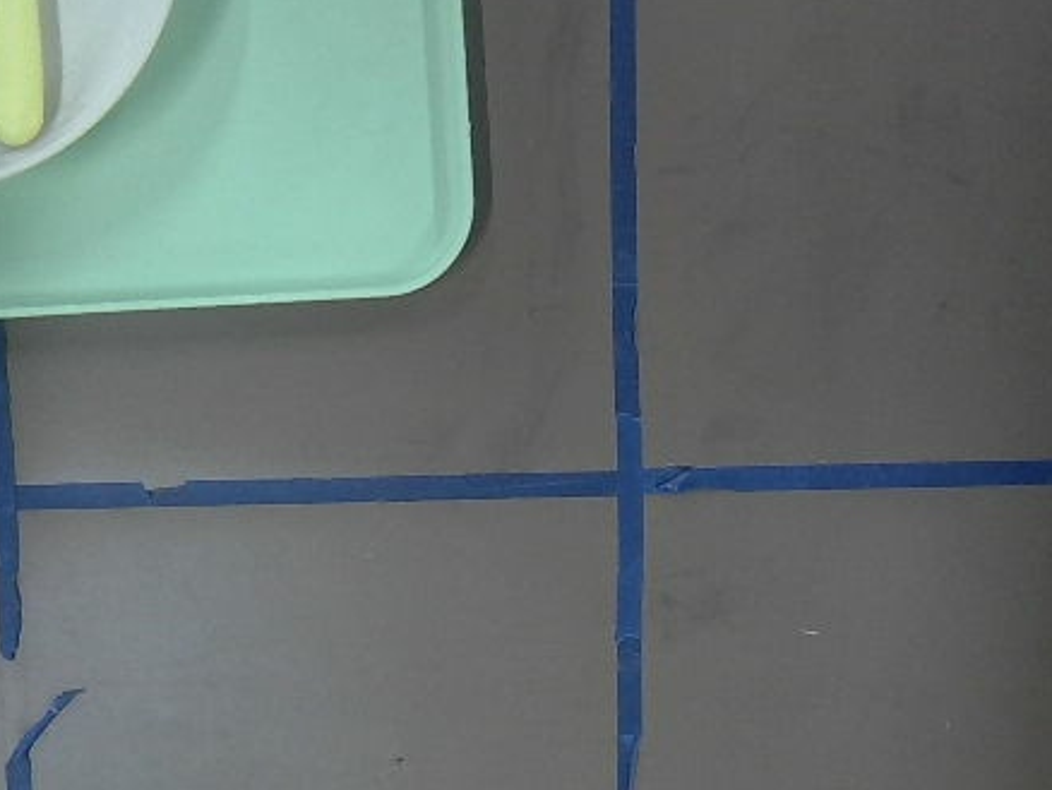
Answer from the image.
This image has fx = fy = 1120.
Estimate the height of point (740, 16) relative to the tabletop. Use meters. 0.000
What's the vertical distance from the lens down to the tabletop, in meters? 0.438
